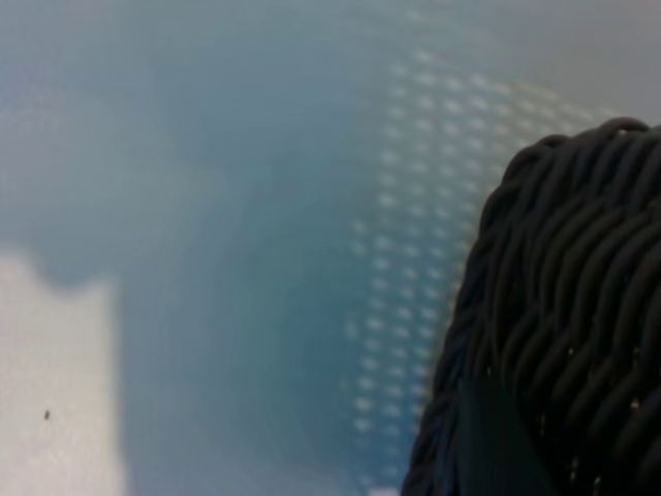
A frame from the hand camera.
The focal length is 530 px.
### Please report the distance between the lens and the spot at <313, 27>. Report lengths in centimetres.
15.1 cm

